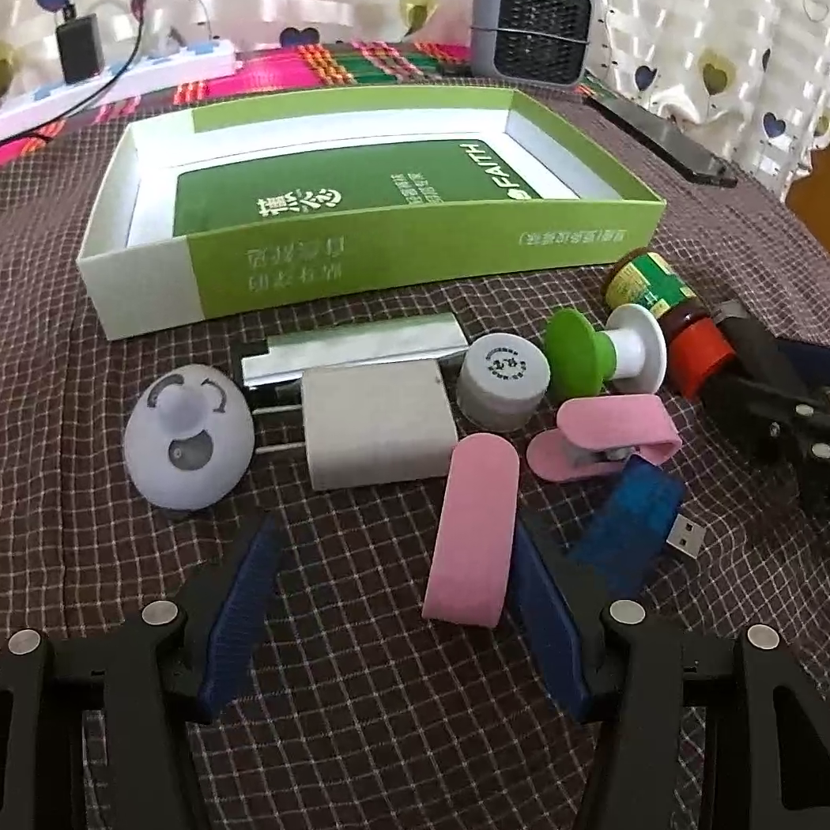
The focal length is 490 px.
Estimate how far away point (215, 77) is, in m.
0.363
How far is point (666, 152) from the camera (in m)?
0.316
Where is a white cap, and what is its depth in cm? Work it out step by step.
Pixel: (502, 383)
Opposite edges: (460, 368), (544, 396)
Size in the image = √((544 − 460)² + (396 − 368)²) = 89 px
Physical size ≈ 2.6 cm
Depth = focal length × physical size ÷ size in the image = 490 × 2.6 ÷ 89 = 14.3 cm
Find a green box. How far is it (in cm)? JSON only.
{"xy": [304, 251], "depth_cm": 15.3}
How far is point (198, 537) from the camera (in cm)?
11.8
